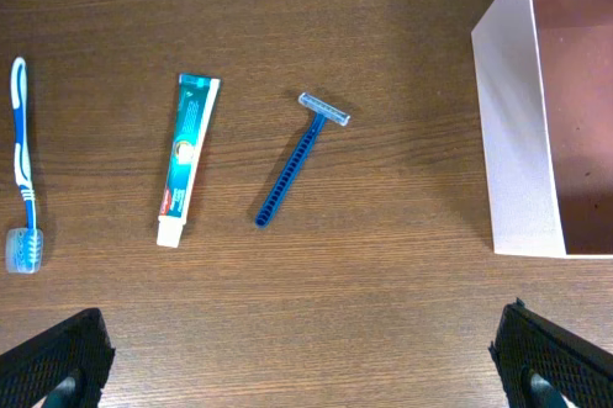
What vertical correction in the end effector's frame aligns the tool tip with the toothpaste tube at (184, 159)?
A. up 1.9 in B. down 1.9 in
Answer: B.
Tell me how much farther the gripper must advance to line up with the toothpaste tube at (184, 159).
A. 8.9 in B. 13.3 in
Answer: A.
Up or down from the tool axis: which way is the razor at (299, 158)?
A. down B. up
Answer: A.
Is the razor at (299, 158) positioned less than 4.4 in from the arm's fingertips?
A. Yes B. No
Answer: B.
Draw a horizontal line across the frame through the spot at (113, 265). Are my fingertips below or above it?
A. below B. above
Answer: A.
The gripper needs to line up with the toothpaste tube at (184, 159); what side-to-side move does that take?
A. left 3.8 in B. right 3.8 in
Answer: A.
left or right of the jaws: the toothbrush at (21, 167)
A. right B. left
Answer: B.
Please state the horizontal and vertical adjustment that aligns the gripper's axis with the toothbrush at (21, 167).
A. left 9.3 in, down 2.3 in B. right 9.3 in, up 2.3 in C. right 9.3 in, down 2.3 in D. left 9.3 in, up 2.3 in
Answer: A.
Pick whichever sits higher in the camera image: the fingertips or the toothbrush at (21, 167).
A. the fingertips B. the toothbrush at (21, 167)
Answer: B.
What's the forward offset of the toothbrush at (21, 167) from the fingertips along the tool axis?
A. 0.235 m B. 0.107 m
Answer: A.
